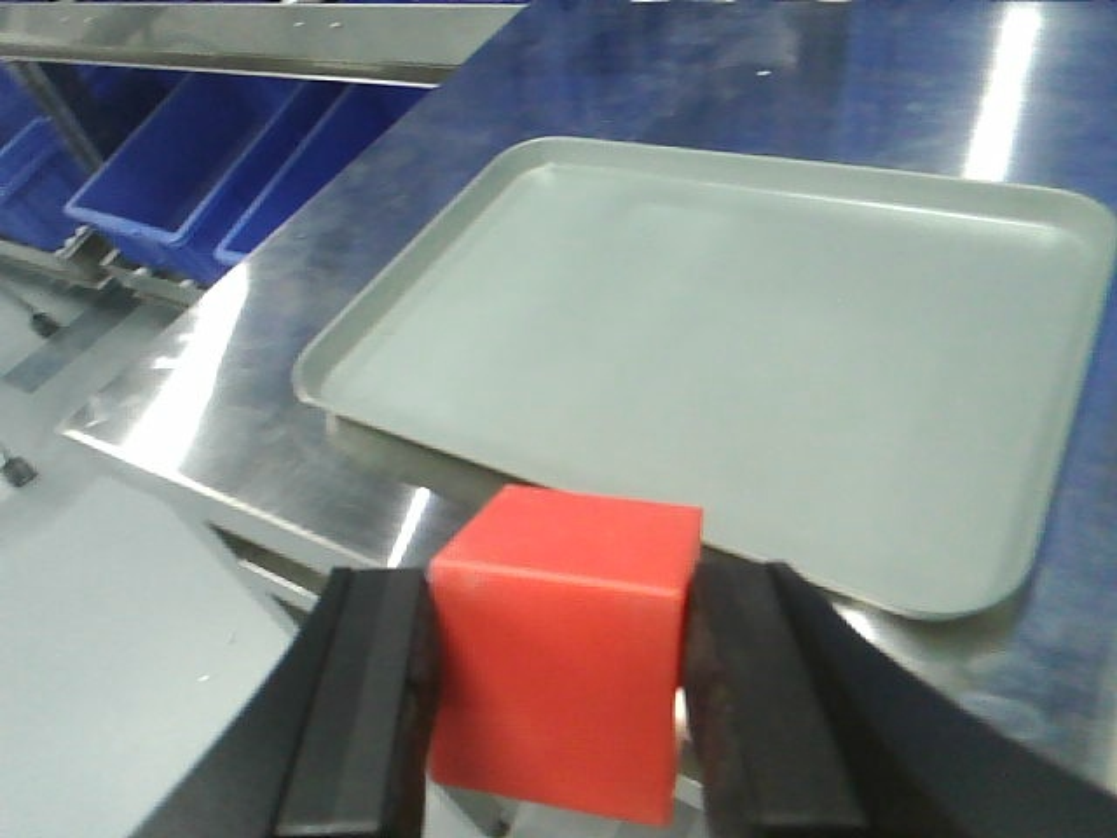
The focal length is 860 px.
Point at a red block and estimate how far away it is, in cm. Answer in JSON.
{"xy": [562, 650], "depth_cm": 10.7}
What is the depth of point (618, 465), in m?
0.358
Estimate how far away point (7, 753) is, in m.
1.199
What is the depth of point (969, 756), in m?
0.071
